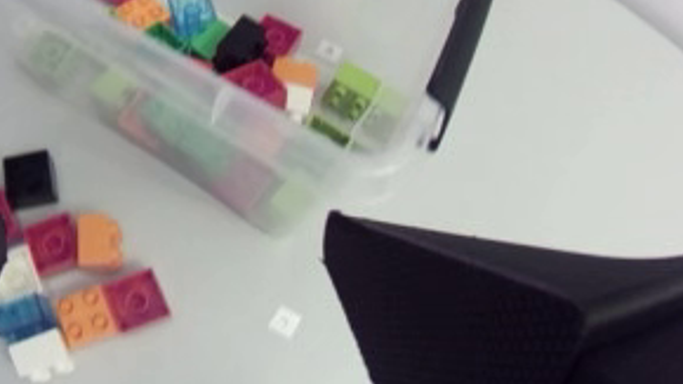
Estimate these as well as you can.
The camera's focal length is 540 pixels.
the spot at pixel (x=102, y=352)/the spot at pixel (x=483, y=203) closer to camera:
the spot at pixel (x=102, y=352)
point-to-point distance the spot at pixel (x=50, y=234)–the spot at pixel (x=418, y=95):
0.230m
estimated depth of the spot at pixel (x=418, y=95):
0.202m
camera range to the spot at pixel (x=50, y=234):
0.290m
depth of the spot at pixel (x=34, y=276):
0.277m
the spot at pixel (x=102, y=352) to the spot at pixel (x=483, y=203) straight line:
0.279m
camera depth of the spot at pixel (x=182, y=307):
0.318m
